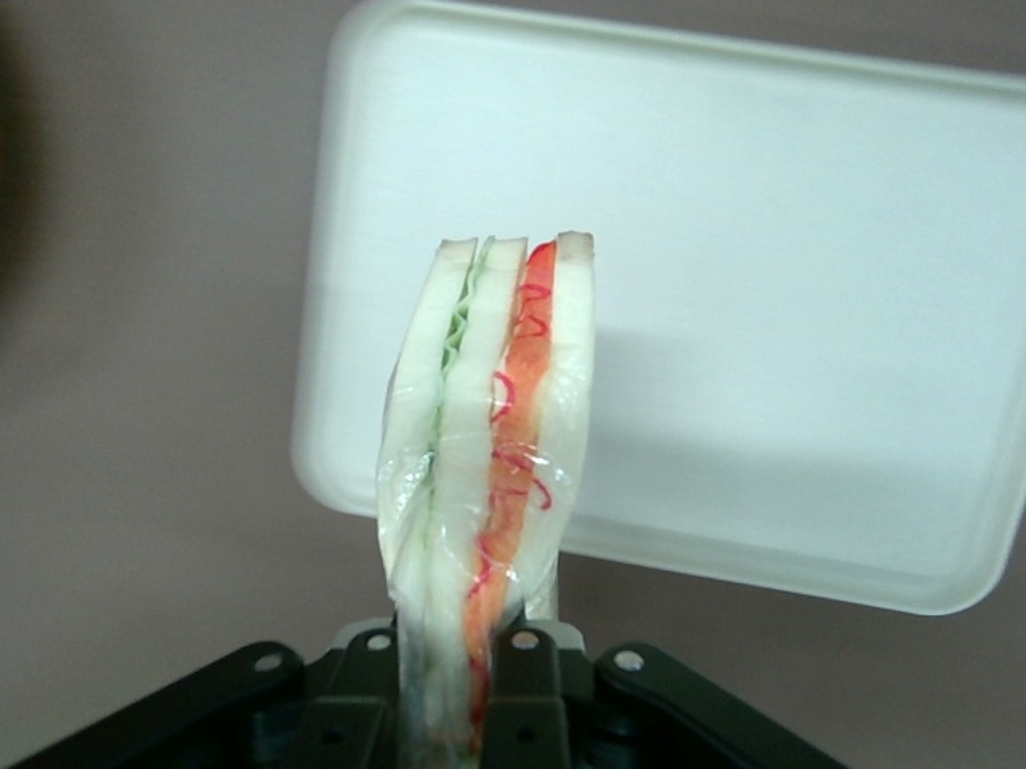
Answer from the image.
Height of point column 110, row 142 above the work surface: 0.0 centimetres
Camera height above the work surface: 33.1 centimetres
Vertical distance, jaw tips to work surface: 18.0 centimetres
